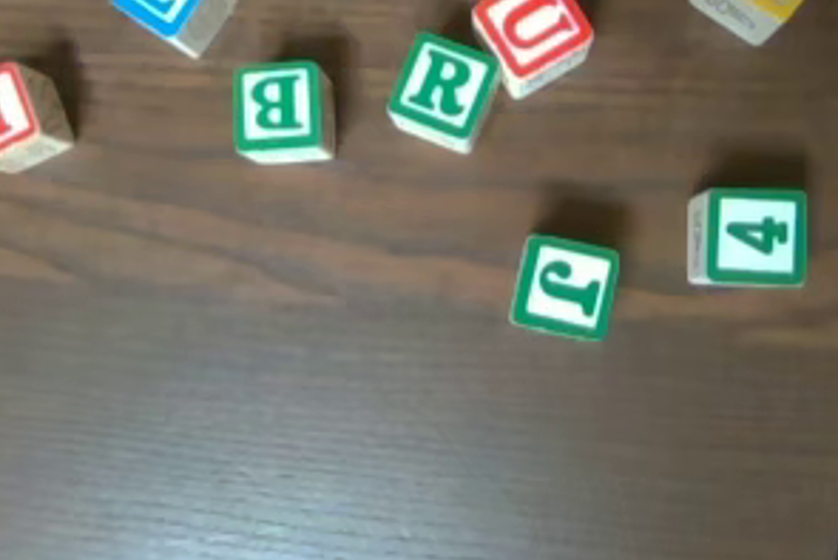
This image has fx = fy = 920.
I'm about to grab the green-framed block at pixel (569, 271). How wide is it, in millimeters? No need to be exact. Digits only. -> 31
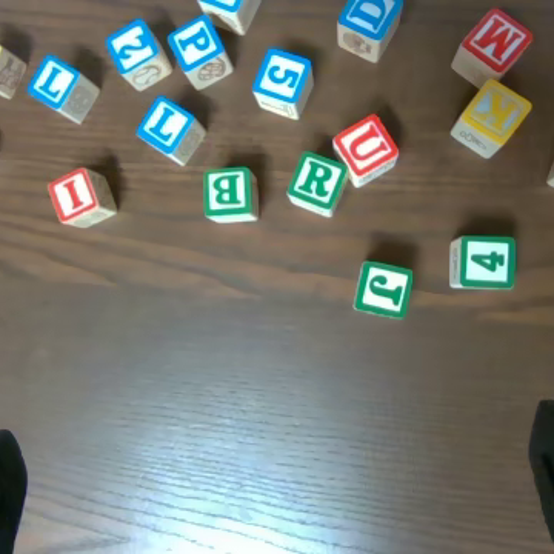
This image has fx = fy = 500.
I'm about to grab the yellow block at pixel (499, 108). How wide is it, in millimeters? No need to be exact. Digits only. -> 29
